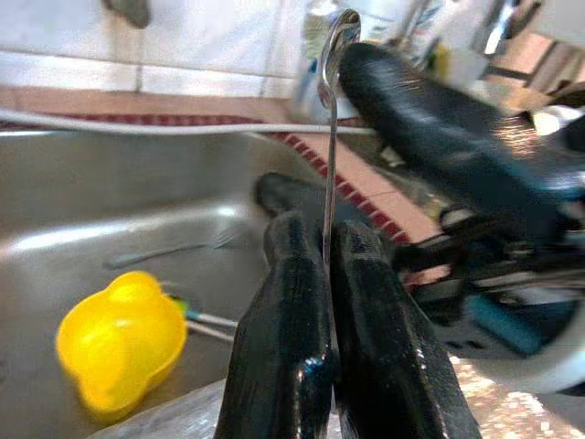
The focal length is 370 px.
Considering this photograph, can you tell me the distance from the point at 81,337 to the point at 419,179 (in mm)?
352

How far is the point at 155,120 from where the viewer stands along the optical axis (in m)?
0.44

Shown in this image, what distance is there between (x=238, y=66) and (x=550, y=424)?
533mm

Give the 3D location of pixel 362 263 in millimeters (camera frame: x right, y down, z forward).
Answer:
(14, 9, 74)

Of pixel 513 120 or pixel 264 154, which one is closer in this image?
pixel 513 120

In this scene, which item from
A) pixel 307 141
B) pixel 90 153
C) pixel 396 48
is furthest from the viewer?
pixel 396 48

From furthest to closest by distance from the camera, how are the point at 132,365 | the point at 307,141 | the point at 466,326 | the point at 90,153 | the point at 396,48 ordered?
the point at 396,48
the point at 307,141
the point at 90,153
the point at 132,365
the point at 466,326

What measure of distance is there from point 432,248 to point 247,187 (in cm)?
42.3

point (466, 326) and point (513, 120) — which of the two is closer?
point (513, 120)

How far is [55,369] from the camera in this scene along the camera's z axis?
337 millimetres

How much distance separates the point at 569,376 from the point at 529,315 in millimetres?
21

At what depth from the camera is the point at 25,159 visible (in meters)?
0.37

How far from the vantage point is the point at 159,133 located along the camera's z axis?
42.8 cm

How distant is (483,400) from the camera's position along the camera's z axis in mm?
237

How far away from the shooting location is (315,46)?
48.3cm

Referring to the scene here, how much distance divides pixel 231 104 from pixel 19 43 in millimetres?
250

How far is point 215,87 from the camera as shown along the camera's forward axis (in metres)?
0.54

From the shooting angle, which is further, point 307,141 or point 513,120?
point 307,141

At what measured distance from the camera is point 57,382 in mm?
329

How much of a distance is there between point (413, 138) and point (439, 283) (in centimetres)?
6.6

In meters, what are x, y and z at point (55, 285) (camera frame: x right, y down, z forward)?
(-0.263, 0.072, 0.398)

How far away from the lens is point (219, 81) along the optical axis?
0.54m

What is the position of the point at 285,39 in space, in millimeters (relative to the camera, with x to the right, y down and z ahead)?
(-15, -277, 559)
